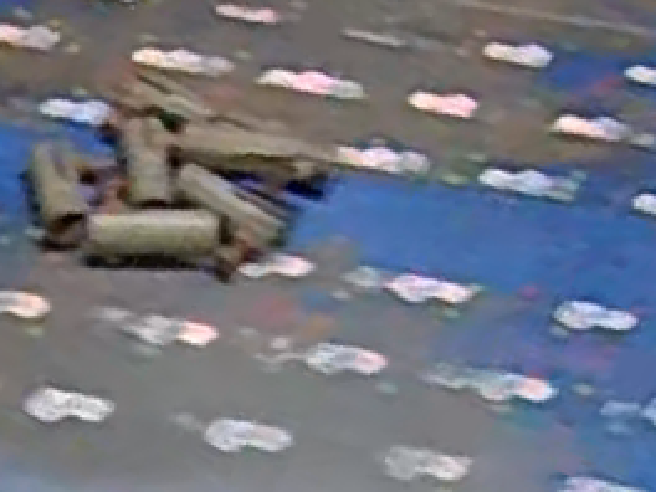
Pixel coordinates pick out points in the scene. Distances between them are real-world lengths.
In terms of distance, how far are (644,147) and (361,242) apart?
17.3 cm

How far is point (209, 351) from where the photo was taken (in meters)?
0.695

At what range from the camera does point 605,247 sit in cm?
77.2

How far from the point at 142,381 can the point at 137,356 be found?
0.047 ft

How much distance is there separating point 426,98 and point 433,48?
1.71 inches

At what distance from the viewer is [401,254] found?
29.57 inches

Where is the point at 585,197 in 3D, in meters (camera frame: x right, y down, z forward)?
(0.125, -0.024, 0.796)

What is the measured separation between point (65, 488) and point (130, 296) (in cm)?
10.7

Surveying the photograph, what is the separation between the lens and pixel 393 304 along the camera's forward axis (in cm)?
73.1

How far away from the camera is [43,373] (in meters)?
0.671

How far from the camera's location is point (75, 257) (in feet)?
2.363

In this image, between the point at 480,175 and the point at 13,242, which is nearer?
the point at 13,242

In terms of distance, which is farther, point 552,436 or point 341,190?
point 341,190

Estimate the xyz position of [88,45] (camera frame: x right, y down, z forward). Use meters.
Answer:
(-0.125, -0.105, 0.826)

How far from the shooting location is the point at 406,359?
2.332 feet

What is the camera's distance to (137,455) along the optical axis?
2.139ft

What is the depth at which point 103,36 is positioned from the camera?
833 mm

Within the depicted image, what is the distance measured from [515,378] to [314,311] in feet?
0.306

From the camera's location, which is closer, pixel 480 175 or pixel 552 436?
pixel 552 436

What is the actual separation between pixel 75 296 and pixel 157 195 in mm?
70

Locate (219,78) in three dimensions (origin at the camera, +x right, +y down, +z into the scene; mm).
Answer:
(-56, -86, 820)
